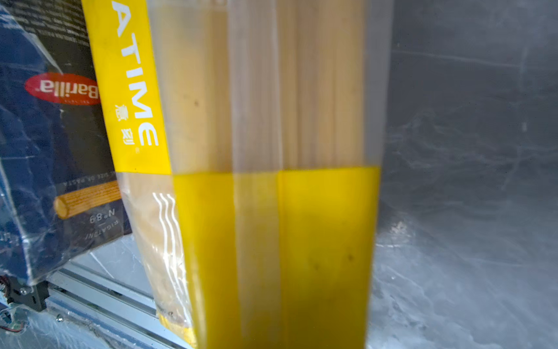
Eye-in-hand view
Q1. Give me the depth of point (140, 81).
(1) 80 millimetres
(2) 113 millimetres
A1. (2)

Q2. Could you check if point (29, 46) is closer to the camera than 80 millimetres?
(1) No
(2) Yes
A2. (1)

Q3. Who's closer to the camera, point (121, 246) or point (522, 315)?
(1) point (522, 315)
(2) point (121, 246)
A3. (1)

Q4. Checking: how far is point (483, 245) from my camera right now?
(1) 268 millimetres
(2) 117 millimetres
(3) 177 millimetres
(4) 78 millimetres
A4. (2)

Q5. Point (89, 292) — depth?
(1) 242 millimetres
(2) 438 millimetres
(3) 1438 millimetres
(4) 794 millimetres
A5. (1)

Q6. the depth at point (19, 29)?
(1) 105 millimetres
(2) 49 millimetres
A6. (1)

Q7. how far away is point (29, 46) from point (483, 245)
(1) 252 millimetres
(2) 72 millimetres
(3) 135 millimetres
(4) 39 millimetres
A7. (1)

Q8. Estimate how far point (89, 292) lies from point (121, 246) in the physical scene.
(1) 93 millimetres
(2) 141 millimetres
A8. (1)

